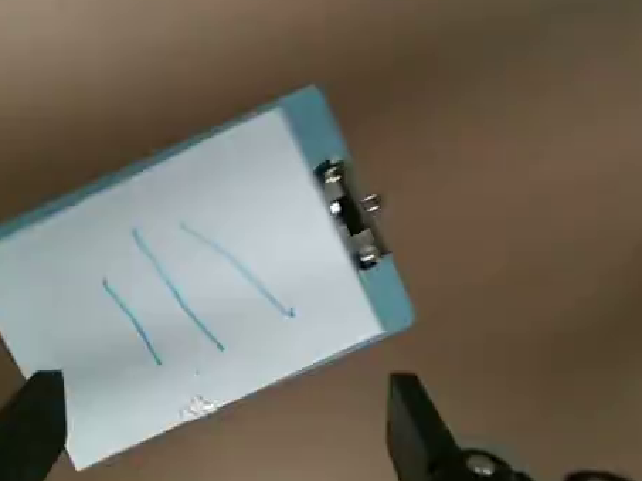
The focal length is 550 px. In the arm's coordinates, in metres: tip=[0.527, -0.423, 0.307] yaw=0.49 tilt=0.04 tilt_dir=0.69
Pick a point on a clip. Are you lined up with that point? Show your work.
Clip: at (349, 216)
Where the gripper would land: (242, 218)
Offset right in the image ~ 0.090 m
Offset up in the image ~ 0.002 m
Image right, in the arm's axes = (cos(yaw), sin(yaw)) = (cos(0.49), sin(0.49)) = (0.882, 0.471)
Image up, in the arm's axes = (-sin(yaw), cos(yaw)) = (-0.471, 0.882)
Move = offset right * image right + offset up * image up = 0.090 * (0.882, 0.471) + 0.002 * (-0.471, 0.882) = (0.078, 0.044) m
Goal = tip + move = (0.527, -0.423) + (0.078, 0.044) = (0.605, -0.379) m
Length of the move = sqrt(0.078**2 + 0.044**2) = 0.090 m
Lined up (within 0.02 m)? 0.090 >= 0.02, so no
